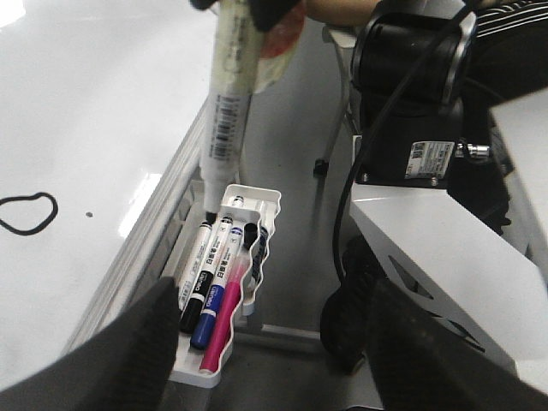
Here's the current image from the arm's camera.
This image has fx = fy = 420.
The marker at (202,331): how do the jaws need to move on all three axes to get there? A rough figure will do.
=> left 63mm; down 191mm; forward 226mm
